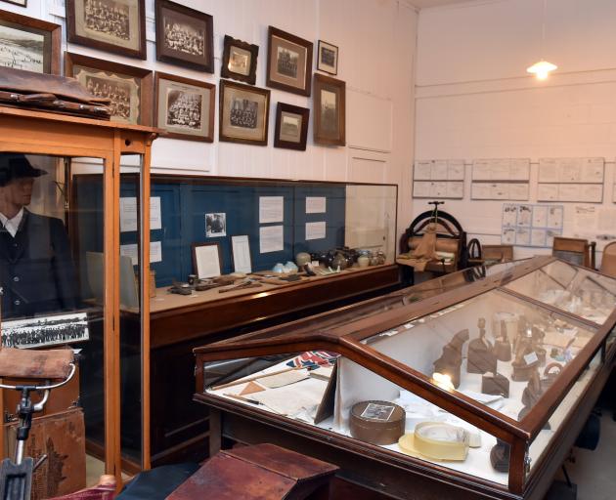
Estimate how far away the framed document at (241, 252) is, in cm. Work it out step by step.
Opposite edges: (240, 235), (243, 273)
Physical size ≈ 31.3 cm
Size in pixels = √((243 − 240)² + (273 − 235)²) = 38 px
Focal length ≈ 580 px
Distance from the camera = focal length × physical size ÷ size in pixels = 580 × 31.3 ÷ 38 = 477.7 cm
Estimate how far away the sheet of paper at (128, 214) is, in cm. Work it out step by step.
Opposite edges: (128, 197), (129, 231)
Physical size ≈ 16.6 cm
Size in pixels = √((129 − 128)² + (231 − 197)²) = 34 px
Distance from the camera = focal length × physical size ÷ size in pixels = 580 × 16.6 ÷ 34 = 283.2 cm
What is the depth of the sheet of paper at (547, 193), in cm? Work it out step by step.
Opposite edges: (536, 192), (557, 192)
Physical size ≈ 25.7 cm
Size in pixels = 557 − 536 = 21 px
Distance from the camera = focal length × physical size ÷ size in pixels = 580 × 25.7 ÷ 21 = 709.8 cm
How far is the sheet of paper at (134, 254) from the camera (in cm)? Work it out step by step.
Opposite edges: (121, 255), (162, 250)
Physical size ≈ 19.8 cm
Size in pixels = √((162 − 121)² + (255 − 250)²) = 41 px
Distance from the camera = focal length × physical size ÷ size in pixels = 580 × 19.8 ÷ 41 = 280.1 cm
